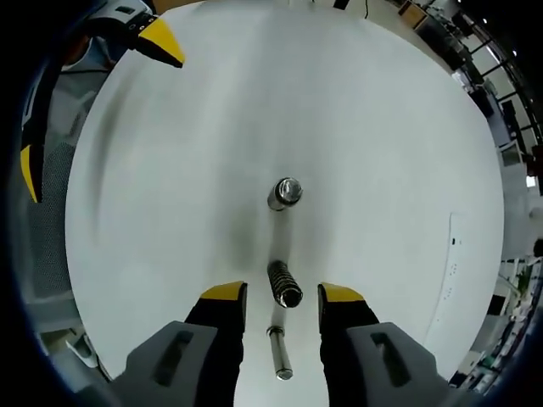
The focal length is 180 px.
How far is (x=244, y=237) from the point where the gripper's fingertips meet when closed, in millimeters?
52

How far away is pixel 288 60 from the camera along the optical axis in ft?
0.53

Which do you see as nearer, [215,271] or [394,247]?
[215,271]

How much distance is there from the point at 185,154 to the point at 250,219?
8.3cm

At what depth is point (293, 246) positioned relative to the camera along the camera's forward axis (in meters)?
0.15

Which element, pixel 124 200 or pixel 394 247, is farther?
pixel 394 247

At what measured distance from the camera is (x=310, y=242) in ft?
0.49

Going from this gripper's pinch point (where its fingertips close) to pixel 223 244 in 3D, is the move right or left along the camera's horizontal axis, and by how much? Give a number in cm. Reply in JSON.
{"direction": "left", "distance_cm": 4.9}

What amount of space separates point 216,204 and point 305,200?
7.4cm

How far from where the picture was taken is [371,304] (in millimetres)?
154

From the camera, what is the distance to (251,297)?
14.0 cm

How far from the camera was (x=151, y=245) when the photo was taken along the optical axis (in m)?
0.13

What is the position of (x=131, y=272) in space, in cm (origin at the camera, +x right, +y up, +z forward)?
(-14.6, -6.5, 12.6)

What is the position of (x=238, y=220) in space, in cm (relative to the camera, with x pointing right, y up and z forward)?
(-3.2, -1.1, 14.4)

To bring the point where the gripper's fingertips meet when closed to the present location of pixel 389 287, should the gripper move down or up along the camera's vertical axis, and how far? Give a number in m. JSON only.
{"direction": "down", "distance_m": 0.028}

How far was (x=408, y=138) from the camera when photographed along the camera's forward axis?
174 millimetres

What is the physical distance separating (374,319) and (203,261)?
0.431 feet

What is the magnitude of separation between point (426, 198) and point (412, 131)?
3.65 inches

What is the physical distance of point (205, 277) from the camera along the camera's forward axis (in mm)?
137

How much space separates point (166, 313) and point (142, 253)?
0.205 ft

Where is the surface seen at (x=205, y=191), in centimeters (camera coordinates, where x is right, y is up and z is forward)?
(-6.1, 1.3, 14.2)

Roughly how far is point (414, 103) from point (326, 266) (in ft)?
0.91

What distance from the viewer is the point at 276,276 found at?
0.389 ft

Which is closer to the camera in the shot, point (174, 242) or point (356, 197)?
point (174, 242)

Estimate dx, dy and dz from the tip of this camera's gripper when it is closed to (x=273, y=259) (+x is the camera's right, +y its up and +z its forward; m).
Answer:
(-0.008, 0.018, 0.019)
